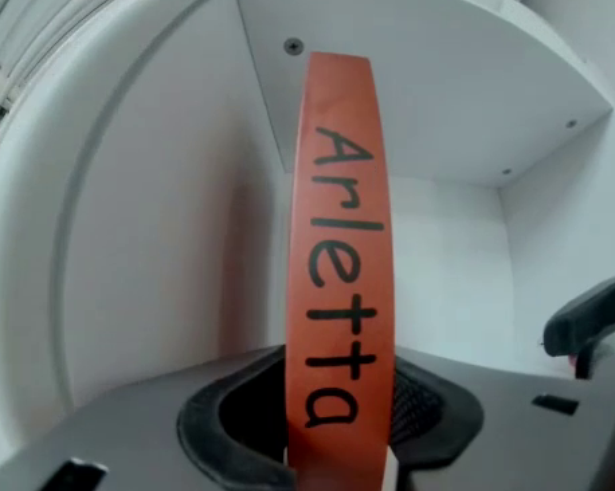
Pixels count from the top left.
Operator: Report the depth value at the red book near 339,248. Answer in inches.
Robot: 3.4 inches
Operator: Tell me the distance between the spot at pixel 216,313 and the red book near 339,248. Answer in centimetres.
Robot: 7.8 centimetres
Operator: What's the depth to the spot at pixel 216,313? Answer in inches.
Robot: 4.2 inches
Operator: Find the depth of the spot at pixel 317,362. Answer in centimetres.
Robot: 7.6 centimetres
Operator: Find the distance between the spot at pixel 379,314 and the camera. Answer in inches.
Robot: 3.2 inches
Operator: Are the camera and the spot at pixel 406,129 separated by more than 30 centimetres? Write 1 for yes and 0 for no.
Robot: 0
